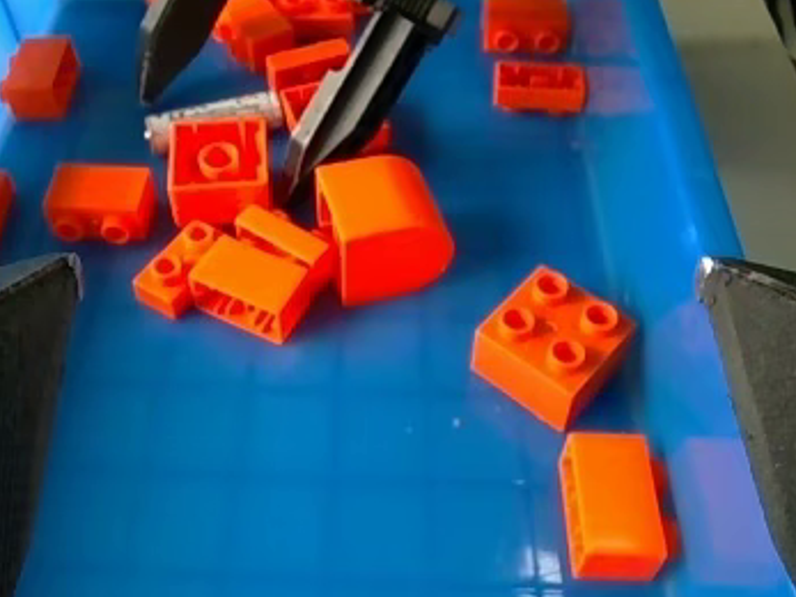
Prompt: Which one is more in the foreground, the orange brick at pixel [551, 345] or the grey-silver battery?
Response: orange brick

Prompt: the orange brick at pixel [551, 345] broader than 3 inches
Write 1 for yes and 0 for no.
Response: 0

